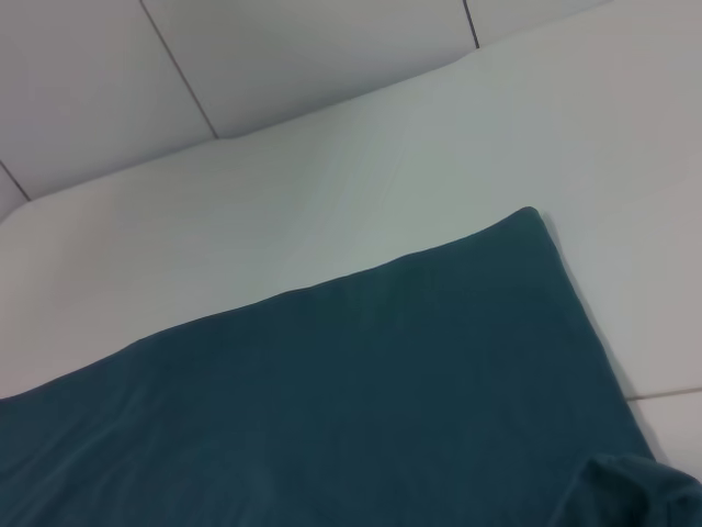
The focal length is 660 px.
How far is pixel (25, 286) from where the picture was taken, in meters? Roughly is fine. 0.84 m
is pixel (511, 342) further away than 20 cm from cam yes
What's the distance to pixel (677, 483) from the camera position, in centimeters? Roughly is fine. 27 cm
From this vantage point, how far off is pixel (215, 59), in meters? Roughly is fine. 0.89 m
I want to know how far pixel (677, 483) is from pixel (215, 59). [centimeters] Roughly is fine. 78 cm
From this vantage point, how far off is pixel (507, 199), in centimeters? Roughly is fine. 55 cm
